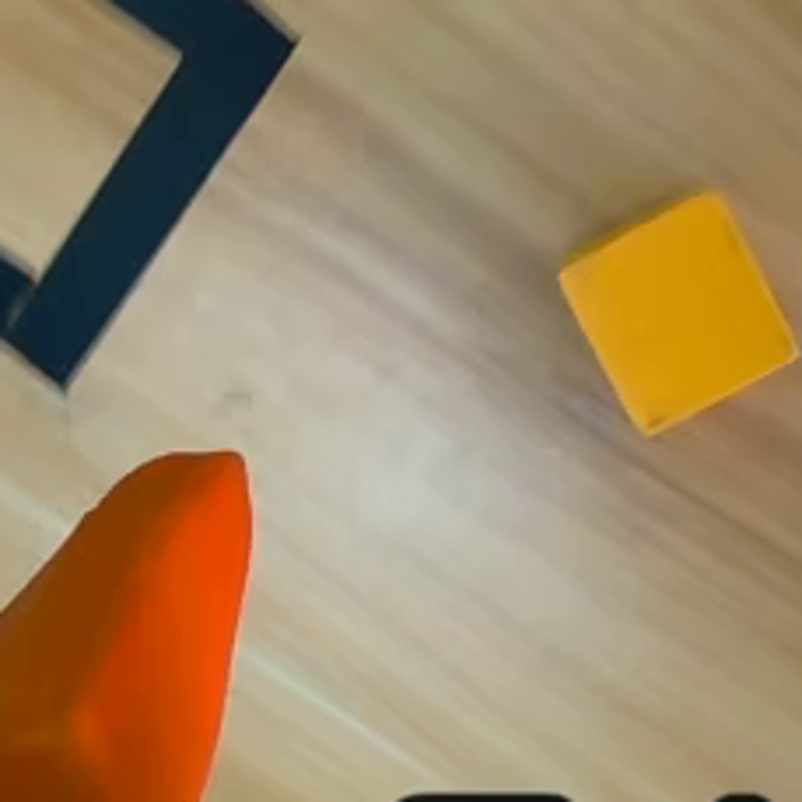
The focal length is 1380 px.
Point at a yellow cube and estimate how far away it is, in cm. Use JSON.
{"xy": [681, 306], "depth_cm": 28.7}
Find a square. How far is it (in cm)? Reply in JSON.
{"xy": [148, 204], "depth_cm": 32.3}
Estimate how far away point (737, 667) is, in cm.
34.3
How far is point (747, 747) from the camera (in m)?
0.347
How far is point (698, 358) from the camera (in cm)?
28.9
